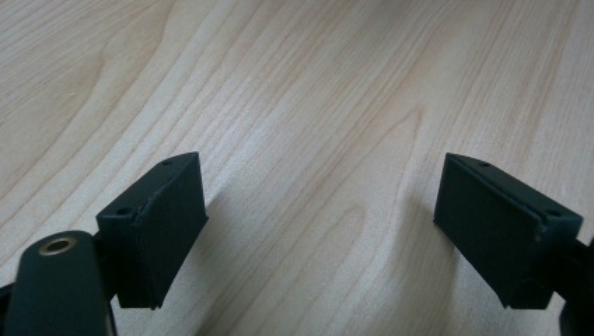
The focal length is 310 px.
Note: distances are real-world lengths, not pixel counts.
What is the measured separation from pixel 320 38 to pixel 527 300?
121 millimetres

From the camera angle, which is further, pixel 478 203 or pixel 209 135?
pixel 209 135

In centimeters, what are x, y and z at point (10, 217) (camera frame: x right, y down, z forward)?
(-9.7, 1.7, 10.2)

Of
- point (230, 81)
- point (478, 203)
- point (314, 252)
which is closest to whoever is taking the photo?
point (478, 203)

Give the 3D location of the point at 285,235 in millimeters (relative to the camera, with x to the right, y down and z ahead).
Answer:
(-4, 22, 99)

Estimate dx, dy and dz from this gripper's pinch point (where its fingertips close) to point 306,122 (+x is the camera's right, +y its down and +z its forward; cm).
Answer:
(-0.6, -2.5, 0.5)

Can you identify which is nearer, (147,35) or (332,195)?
(332,195)

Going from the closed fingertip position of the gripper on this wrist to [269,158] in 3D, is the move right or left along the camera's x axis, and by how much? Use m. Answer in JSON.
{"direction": "left", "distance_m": 0.020}

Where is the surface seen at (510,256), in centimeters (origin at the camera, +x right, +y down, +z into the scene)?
(4.6, 1.9, 6.5)

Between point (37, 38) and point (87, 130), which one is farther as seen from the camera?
point (37, 38)

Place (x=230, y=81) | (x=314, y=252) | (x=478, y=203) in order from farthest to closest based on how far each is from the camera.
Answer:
(x=230, y=81) → (x=314, y=252) → (x=478, y=203)

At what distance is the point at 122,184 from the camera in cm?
10.7

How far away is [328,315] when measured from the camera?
0.291 ft

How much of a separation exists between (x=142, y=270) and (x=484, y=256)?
78mm

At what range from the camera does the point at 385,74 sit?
129mm

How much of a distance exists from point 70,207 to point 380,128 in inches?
4.50

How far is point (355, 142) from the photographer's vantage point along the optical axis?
0.12 metres

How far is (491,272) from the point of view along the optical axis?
0.07m

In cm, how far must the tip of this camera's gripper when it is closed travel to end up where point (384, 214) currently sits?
2.4

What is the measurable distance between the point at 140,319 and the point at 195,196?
0.133 feet

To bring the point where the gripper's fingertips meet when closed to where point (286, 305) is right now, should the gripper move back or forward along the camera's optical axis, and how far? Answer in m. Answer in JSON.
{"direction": "back", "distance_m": 0.024}

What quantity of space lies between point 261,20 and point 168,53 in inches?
1.79

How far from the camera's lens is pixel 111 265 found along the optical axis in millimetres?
62

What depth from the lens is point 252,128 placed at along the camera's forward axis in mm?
117

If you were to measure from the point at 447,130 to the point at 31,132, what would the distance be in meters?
0.16

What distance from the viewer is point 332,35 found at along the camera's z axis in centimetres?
13.9

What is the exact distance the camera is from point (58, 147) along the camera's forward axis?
113 millimetres
